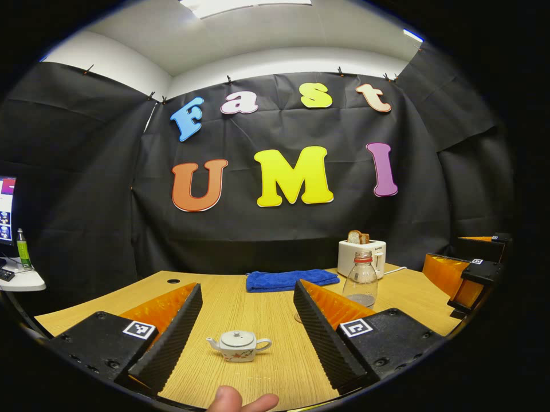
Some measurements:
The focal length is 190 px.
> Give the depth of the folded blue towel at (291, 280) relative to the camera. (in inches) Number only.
23.2
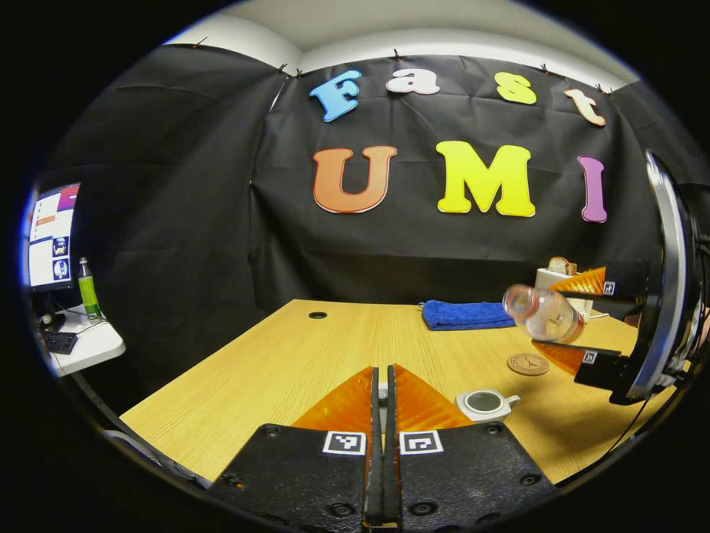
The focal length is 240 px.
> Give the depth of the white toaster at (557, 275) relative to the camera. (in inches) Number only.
18.3
